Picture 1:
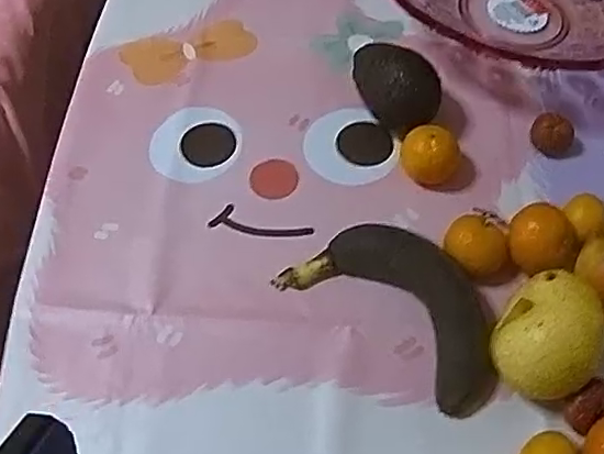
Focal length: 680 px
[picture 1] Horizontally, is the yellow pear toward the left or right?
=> right
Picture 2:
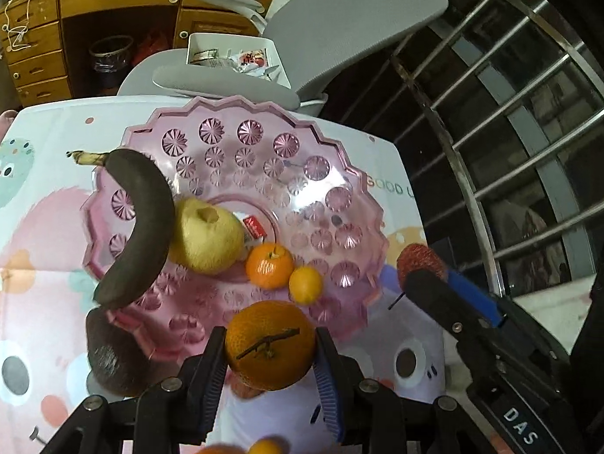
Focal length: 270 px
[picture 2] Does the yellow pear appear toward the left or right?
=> left
